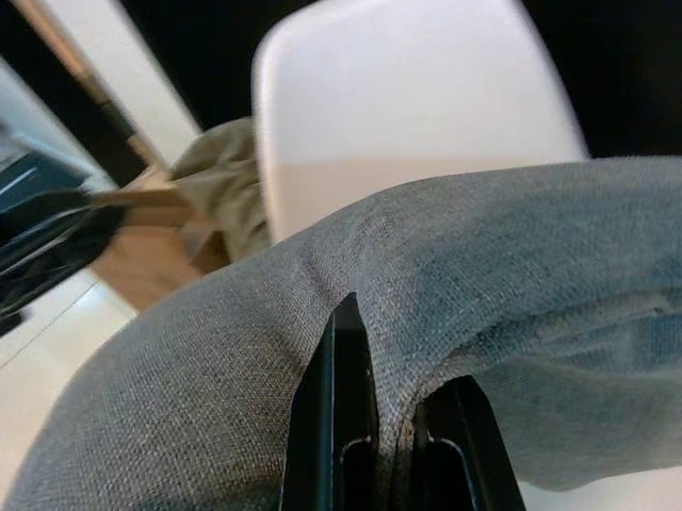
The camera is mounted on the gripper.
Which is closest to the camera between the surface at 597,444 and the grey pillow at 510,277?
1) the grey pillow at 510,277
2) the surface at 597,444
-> 1)
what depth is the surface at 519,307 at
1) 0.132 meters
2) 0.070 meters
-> 2)
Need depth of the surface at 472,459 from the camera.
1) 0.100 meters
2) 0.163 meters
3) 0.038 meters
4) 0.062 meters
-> 4)
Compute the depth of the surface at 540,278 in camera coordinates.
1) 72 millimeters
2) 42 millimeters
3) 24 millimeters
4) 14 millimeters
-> 1)
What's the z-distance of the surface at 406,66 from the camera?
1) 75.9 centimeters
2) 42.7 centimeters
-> 2)
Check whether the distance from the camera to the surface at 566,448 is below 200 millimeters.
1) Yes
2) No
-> 1)
